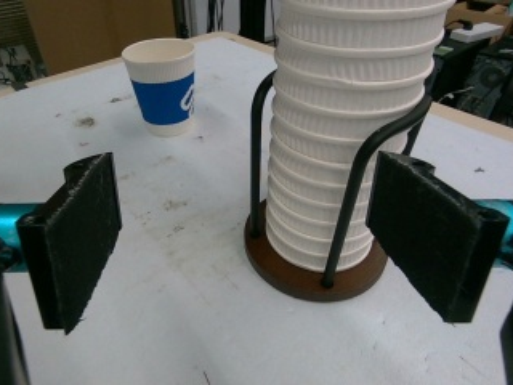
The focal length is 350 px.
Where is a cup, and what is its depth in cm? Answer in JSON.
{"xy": [149, 66], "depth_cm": 34.6}
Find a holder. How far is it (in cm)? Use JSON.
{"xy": [327, 286], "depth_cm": 22.7}
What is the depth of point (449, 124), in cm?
39.9
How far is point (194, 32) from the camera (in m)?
2.07
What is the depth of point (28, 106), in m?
0.50
